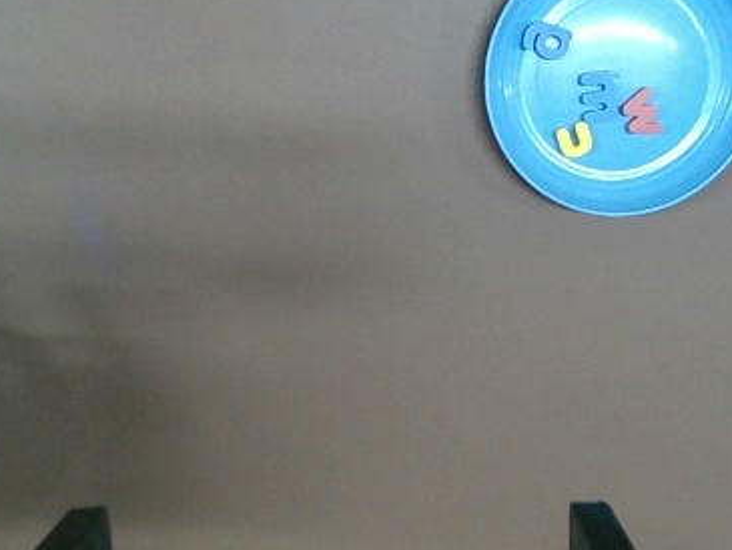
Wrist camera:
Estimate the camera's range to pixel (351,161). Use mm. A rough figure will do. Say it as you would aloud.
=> five hundred eighty-four millimetres
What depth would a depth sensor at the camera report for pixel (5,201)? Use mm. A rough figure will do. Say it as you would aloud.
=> six hundred ten millimetres
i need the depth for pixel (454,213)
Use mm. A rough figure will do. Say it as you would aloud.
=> five hundred ninety millimetres
